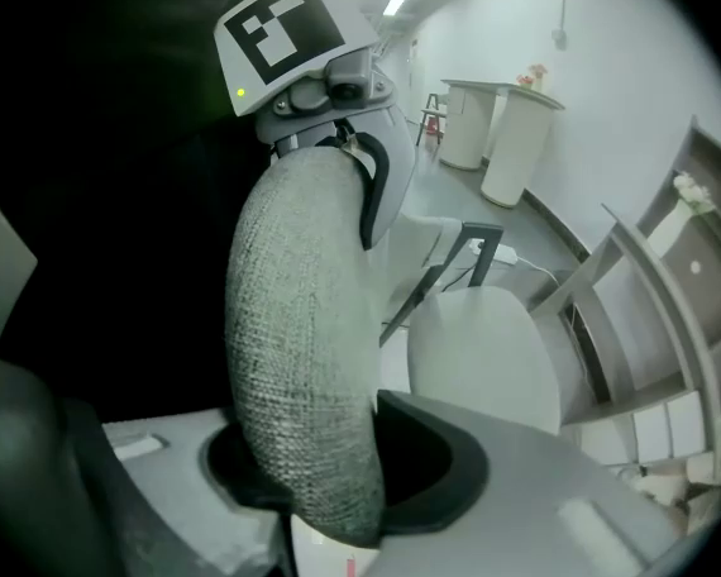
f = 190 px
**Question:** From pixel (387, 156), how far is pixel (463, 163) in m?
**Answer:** They're about 2.076 metres apart.

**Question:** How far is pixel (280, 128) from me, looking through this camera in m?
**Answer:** Roughly 0.106 metres.

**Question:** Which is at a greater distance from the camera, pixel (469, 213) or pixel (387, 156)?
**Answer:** Pixel (469, 213) lies farther out.

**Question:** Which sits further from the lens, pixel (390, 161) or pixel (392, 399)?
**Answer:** Farther: pixel (390, 161)

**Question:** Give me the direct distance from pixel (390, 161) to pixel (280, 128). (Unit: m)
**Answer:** Approximately 0.082 metres.

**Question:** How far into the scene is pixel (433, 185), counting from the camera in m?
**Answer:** The depth is 1.383 metres.

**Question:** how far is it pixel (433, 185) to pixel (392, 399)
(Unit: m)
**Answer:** Estimated: 1.664 metres.

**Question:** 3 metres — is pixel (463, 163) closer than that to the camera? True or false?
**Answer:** True

